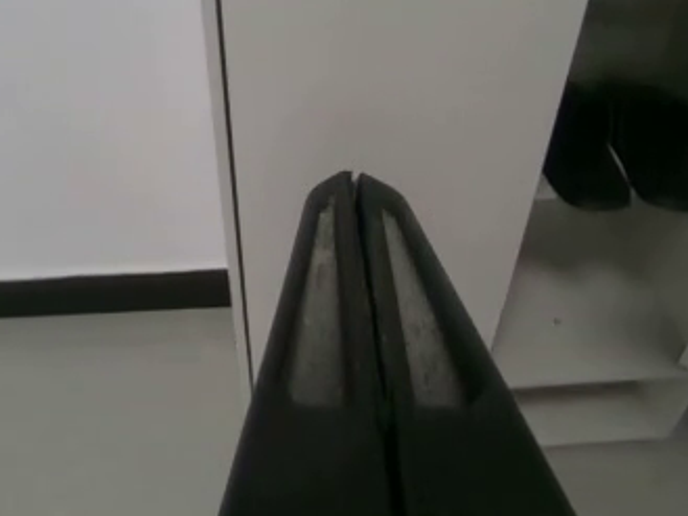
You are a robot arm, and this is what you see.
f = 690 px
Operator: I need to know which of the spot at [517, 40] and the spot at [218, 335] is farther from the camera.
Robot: The spot at [218, 335] lies farther out.
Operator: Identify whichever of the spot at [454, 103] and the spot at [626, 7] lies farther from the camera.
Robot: The spot at [626, 7] is farther.
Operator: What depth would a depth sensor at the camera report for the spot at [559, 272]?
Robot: It's roughly 84.2 cm from the lens.
